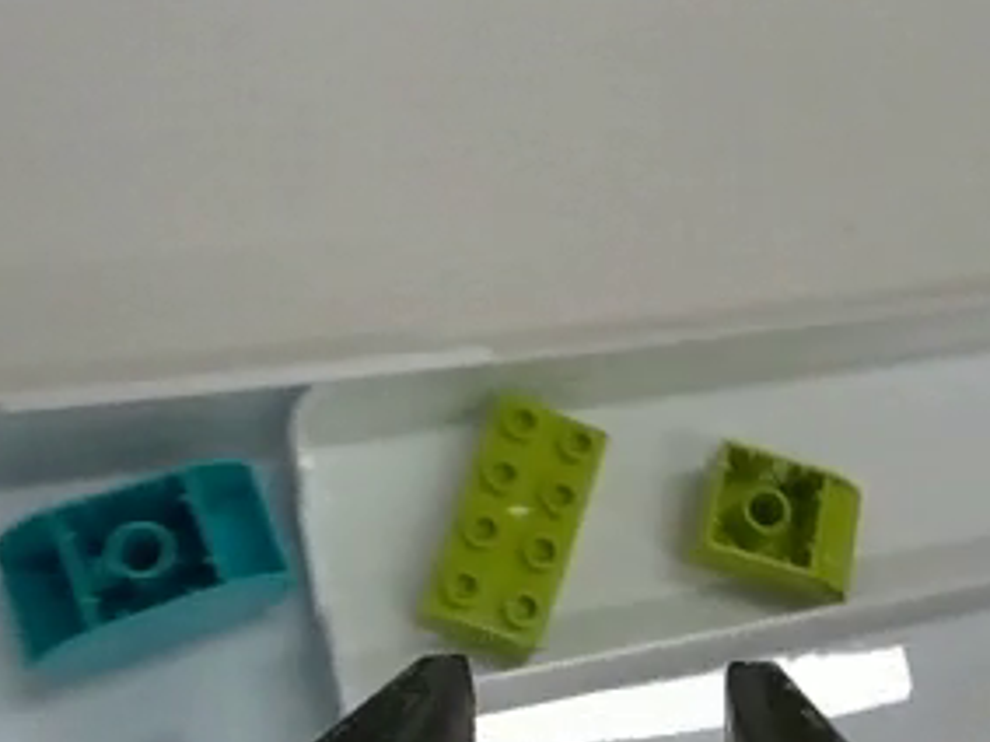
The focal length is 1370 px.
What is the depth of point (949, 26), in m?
0.47
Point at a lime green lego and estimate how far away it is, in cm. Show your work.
Location: (501, 565)
Edge pixels: (458, 508), (570, 547)
Span in the image = sqrt((570 - 458)**2 + (547 - 508)**2) = 119 px
Physical span ~ 3.0 cm
Distance from the camera = focal length * physical span / span in the image = 1370 * 3.0 / 119 = 34.5 cm
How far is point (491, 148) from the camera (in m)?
0.41
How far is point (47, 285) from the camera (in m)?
0.36
